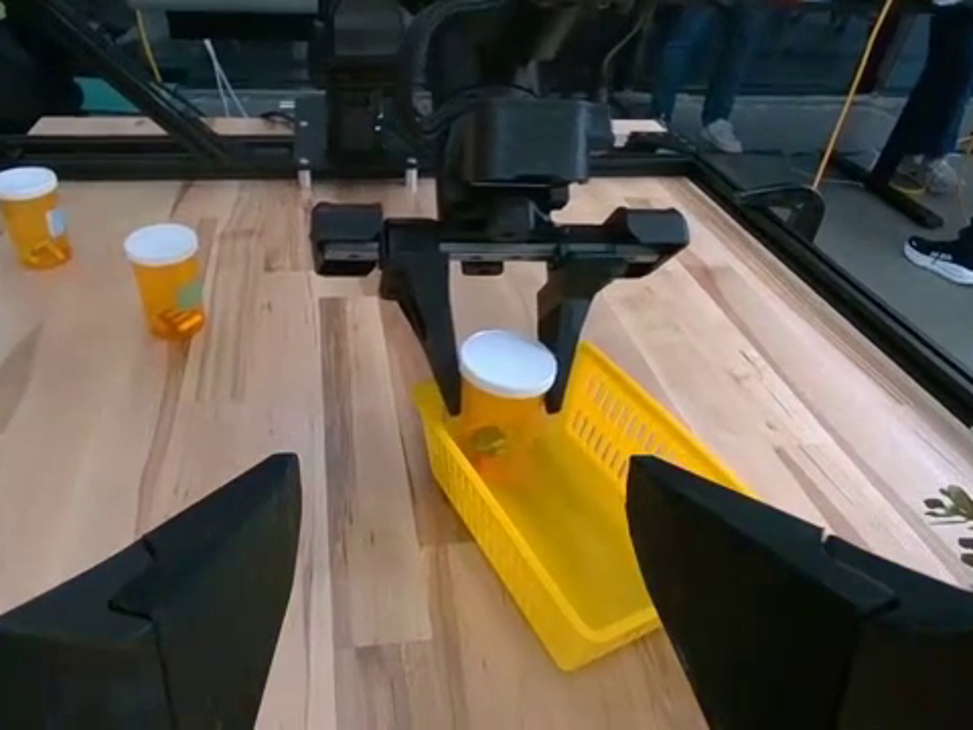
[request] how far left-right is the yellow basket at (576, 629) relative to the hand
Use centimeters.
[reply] 5.1 centimeters to the right
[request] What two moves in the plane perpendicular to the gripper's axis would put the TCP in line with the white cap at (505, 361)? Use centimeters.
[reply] 3.3 centimeters to the right / 4.8 centimeters down
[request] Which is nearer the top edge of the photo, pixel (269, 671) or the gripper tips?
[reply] the gripper tips
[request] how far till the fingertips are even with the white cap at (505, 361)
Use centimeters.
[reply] around 18.8 centimeters
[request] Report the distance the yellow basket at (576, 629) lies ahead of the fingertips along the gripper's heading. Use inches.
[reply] around 3.9 inches
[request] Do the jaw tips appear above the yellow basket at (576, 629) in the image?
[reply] yes
